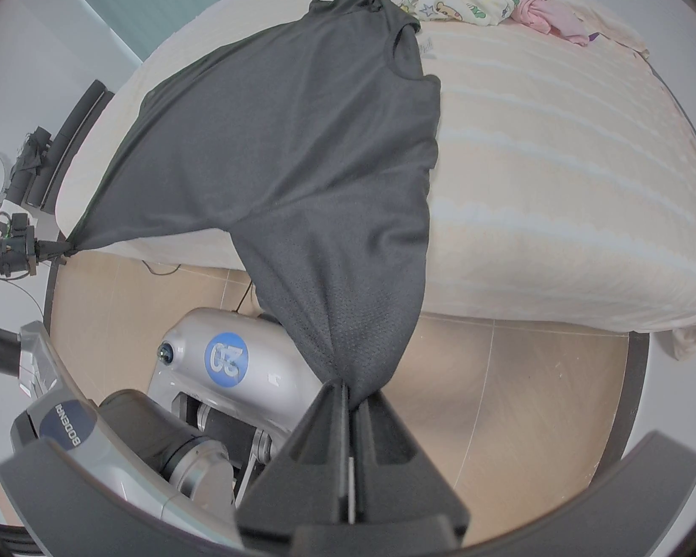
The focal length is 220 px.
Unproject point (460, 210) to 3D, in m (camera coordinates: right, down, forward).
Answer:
(0.088, -0.052, 0.156)

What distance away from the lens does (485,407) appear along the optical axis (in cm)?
48.0

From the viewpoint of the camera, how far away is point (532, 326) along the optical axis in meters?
0.490

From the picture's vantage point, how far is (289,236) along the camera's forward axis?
14.8cm

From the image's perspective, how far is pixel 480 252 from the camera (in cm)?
16.0

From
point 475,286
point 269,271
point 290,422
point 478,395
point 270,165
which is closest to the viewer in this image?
point 269,271

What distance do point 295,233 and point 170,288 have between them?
0.856 metres

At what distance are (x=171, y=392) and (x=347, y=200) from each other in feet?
1.730

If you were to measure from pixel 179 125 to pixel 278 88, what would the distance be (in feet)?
0.547

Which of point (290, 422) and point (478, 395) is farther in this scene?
point (478, 395)

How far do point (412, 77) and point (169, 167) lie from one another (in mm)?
301

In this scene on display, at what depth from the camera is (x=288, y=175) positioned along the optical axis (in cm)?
15.9

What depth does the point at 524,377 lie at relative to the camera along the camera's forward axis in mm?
473

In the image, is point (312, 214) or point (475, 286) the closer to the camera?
point (312, 214)

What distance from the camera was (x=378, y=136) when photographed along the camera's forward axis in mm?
154

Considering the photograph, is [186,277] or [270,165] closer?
[270,165]

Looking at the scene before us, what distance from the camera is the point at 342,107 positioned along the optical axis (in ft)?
0.534

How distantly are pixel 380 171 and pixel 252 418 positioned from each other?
1.341ft

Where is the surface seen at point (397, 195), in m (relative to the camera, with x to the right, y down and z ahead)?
(0.035, -0.058, 0.146)

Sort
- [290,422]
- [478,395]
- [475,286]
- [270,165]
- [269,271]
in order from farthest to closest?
[478,395] > [290,422] > [475,286] > [270,165] > [269,271]

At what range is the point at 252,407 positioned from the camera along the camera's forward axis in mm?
322

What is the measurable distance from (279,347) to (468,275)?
30.7 centimetres

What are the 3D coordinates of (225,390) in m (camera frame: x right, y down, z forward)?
(-0.211, 0.197, 0.330)
